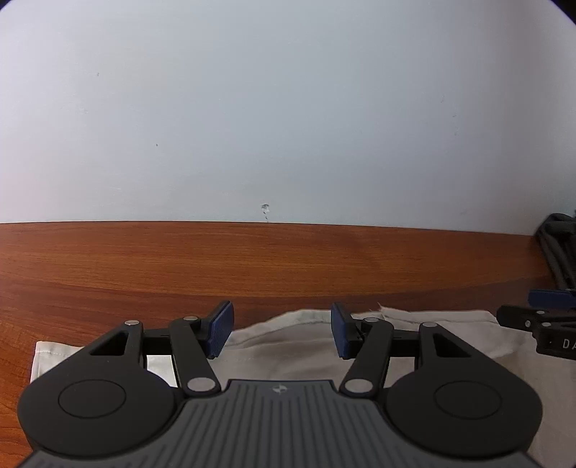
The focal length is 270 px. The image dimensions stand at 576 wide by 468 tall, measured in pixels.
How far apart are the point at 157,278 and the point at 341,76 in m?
0.252

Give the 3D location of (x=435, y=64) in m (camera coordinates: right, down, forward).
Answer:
(0.155, -0.185, 0.200)

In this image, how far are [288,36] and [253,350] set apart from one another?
258 millimetres

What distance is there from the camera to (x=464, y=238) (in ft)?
1.025

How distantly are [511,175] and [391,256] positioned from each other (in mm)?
251

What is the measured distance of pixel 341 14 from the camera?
17.2 centimetres

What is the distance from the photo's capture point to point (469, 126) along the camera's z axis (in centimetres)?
24.4

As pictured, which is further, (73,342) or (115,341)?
(73,342)

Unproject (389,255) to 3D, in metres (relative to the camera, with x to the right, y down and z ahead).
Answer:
(0.112, 0.013, 0.273)

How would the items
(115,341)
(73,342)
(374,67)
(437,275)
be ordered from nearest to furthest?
(115,341)
(73,342)
(374,67)
(437,275)

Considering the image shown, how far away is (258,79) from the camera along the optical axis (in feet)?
0.692

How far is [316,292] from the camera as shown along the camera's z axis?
22.7 cm

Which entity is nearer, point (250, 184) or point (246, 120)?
point (246, 120)

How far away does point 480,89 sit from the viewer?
0.693ft

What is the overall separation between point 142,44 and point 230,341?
0.879ft

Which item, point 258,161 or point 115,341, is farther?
point 258,161

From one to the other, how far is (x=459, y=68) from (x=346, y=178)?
19.1cm

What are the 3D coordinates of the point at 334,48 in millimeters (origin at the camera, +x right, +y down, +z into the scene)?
(45, -177, 195)

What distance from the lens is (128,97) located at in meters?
0.201

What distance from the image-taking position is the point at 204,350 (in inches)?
3.65

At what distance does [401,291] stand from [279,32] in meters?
0.262

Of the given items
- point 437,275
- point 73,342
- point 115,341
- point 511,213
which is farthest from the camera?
point 511,213

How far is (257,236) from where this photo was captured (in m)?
0.280
